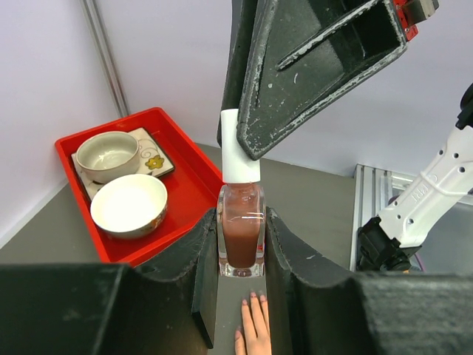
(1) Someone wants to drag the white bowl located at column 128, row 207 to the nail-polish bottle. Do they drag it right or left in the picture? Return JSON.
Solution: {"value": "right"}
(2) In the robot's view, is the white bowl located at column 128, row 207 narrower than 6.7 centimeters? Return JSON.
Solution: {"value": false}
(3) Versus the nail-polish bottle, is the white bowl located at column 128, row 207 closer or farther in camera depth? Return JSON.
Solution: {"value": "farther"}
